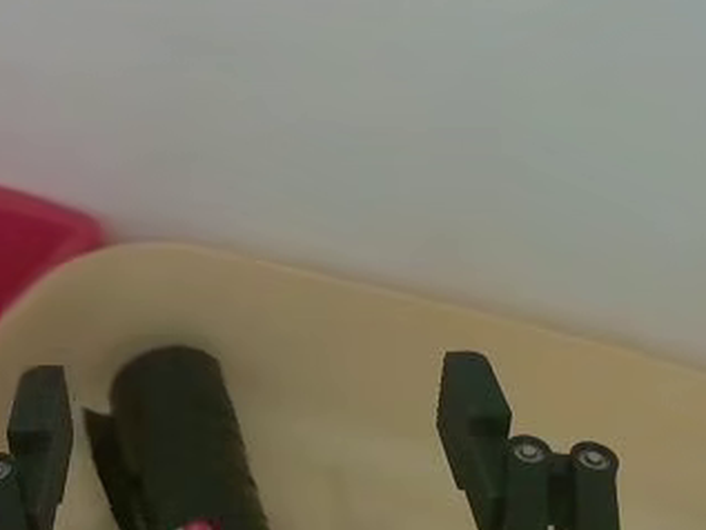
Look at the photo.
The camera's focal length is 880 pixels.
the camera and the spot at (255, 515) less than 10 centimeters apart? No.
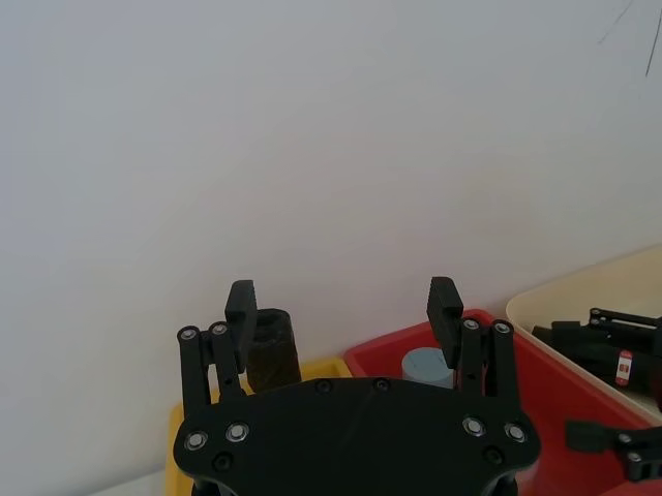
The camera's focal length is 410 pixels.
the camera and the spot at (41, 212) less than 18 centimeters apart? No.
